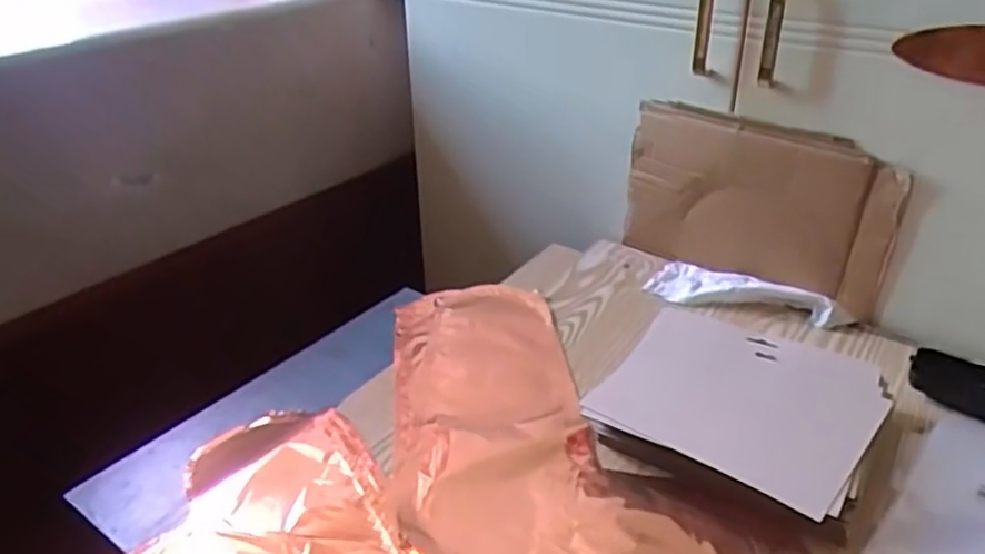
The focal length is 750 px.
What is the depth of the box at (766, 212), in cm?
77.5
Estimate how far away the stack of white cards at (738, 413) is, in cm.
60.9
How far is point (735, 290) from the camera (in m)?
0.772
